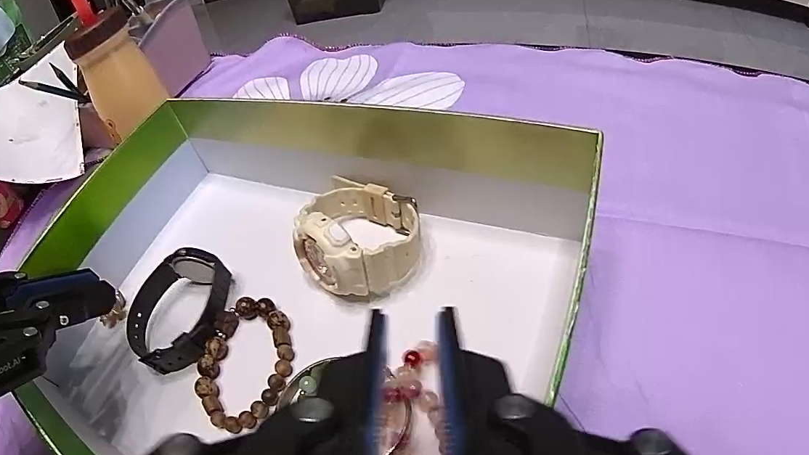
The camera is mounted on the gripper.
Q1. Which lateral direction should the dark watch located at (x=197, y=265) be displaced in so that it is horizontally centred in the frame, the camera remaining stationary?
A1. right

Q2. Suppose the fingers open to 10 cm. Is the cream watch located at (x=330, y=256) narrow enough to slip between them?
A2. yes

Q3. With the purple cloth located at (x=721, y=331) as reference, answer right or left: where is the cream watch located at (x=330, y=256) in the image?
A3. left

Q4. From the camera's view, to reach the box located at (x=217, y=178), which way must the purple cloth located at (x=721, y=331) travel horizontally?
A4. left

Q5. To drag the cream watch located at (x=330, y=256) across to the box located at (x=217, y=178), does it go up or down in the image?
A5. up

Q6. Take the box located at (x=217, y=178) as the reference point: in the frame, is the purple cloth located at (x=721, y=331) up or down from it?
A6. down

